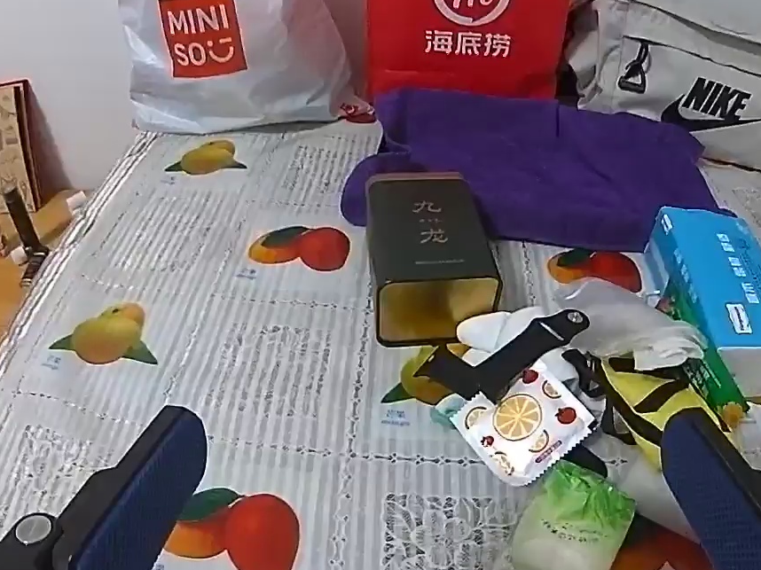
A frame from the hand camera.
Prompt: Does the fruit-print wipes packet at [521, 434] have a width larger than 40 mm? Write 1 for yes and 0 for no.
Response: 1

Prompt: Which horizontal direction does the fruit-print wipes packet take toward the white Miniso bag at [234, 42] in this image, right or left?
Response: Left.

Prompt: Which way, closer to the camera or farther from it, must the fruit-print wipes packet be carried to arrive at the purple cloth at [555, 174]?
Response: Farther.

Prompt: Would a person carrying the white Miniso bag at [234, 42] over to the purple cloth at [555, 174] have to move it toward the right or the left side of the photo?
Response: Right.

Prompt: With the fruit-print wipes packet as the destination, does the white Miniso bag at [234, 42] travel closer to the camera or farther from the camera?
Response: Closer.

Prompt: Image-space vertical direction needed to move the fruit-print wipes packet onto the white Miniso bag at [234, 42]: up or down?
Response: Up.

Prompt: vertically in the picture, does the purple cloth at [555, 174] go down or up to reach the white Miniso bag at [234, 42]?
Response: Up.

